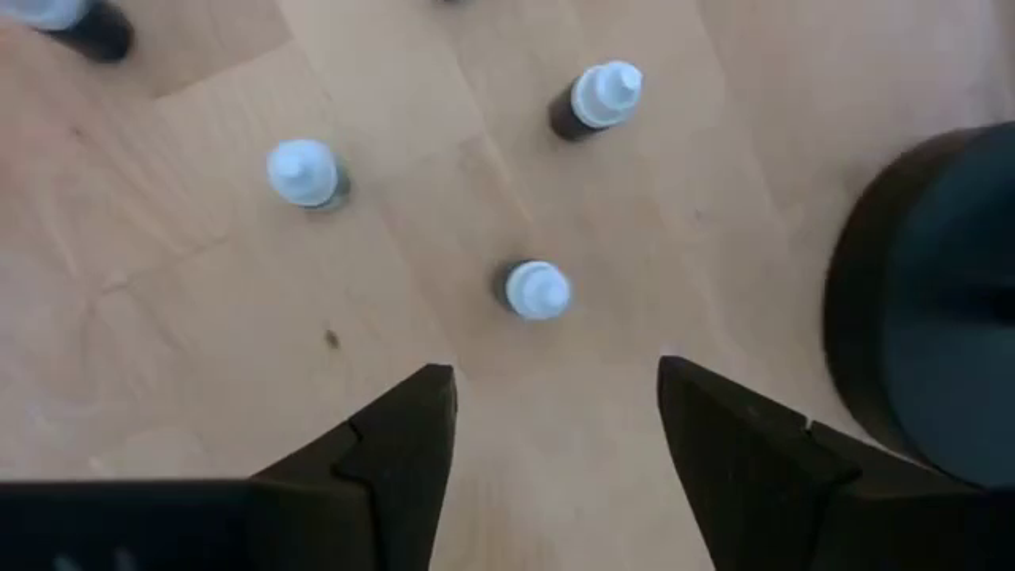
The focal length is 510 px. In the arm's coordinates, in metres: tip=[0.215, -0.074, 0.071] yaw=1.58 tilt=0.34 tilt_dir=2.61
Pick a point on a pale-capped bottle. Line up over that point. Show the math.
Pale-capped bottle: pixel (540, 292)
Spot straight below the gripper: (505, 326)
Offset right in the picture ≈ 0.005 m
Offset up in the picture ≈ 0.015 m
Picture right, in the arm's axes = (cos(yaw), sin(yaw)) = (cos(1.58), sin(1.58)) = (-0.009, 1.000)
Picture up, in the arm's axes = (-sin(yaw), cos(yaw)) = (-1.000, -0.009)
Move = offset right * picture right + offset up * picture up = 0.005 * (-0.009, 1.000) + 0.015 * (-1.000, -0.009) = (-0.015, 0.005) m
New position = tip + move = (0.215, -0.074) + (-0.015, 0.005) = (0.200, -0.069) m
Distance to move = sqrt((-0.015)^2 + 0.005^2) = 0.016 m
Lined up before the move (within 0.02 m)? 0.016 < 0.02, so yes
